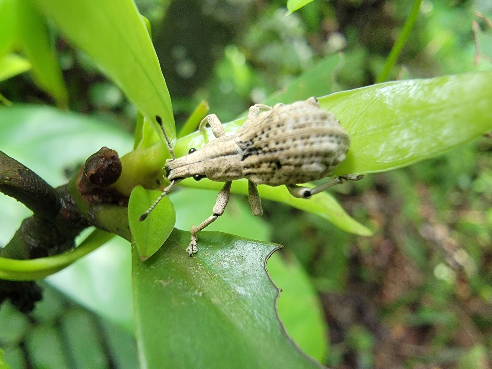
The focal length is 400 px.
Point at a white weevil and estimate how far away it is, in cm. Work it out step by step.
Location: (265, 154)
Edge pixels: (139, 219), (346, 132)
Apparent size = sqrt((346 - 139)^2 + (219 - 132)^2) = 225 px
Real size: about 1.9 cm
Depth = focal length * real size / apparent size = 400 * 1.9 / 225 = 3.4 cm
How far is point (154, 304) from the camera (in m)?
0.02
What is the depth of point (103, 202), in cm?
2.7
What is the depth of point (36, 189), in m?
0.03
